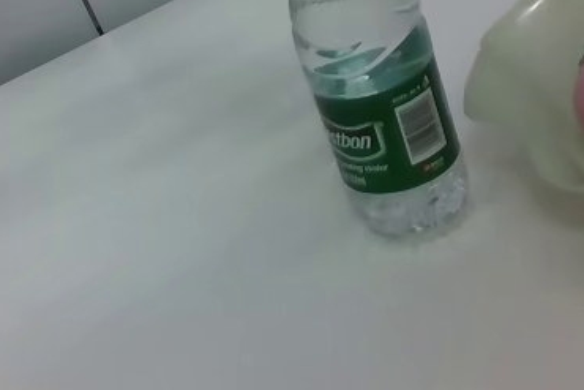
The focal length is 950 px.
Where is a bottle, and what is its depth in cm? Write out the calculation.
Position in the image: (360, 32)
Edge pixels: (303, 68), (426, 27)
Apparent span = √((426 − 303)² + (68 − 27)²) = 130 px
Physical span ≈ 5.7 cm
Distance from the camera = focal length × physical span / apparent span = 950 × 5.7 / 130 = 41.7 cm
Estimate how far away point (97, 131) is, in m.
0.69
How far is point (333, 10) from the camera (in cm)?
40.7
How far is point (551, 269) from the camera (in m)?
0.42
